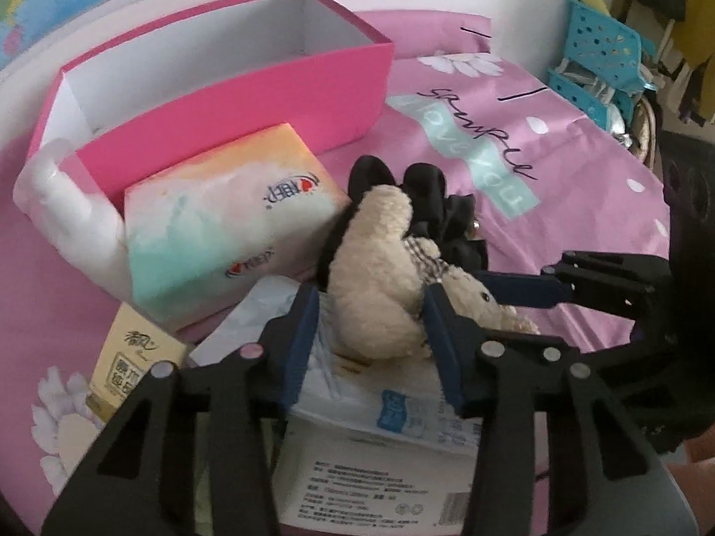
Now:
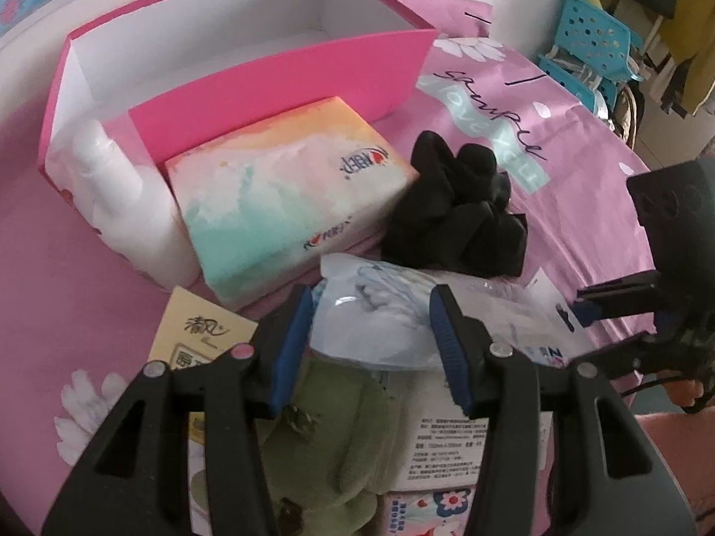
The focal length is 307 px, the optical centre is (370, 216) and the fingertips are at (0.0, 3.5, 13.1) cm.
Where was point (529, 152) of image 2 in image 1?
[517, 172]
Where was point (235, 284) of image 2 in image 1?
[162, 305]
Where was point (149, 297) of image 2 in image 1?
[104, 309]
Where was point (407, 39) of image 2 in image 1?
[361, 57]
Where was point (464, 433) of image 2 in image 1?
[372, 484]
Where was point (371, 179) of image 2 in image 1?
[294, 208]
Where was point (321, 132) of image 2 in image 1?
[256, 160]
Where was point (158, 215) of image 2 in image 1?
[104, 238]
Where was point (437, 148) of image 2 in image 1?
[376, 172]
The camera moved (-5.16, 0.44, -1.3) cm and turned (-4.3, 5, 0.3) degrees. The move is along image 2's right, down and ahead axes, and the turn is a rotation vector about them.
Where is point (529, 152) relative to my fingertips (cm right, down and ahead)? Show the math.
Same point in image 1: (517, 172)
Lens distortion: too large to triangulate
Depth by eye: about 28.4 cm
Right of the camera: about 16.7 cm
Down from the camera: about -6.7 cm
From the fingertips = (right, down, depth) - fingertips = (16.7, -6.7, 28.4) - (0.0, 3.5, 13.1) = (16.7, -10.2, 15.3) cm
If I closed now, would that point be between the fingertips? no
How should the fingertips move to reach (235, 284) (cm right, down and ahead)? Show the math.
Same point in image 1: (162, 305)
Lens distortion: too large to triangulate
Depth by eye: about 13.0 cm
Right of the camera: about -6.2 cm
Down from the camera: about 3.1 cm
From the fingertips = (right, down, depth) - fingertips = (-6.2, 3.1, 13.0) - (0.0, 3.5, 13.1) = (-6.2, -0.4, -0.1) cm
If I closed now, would that point be between the fingertips? no
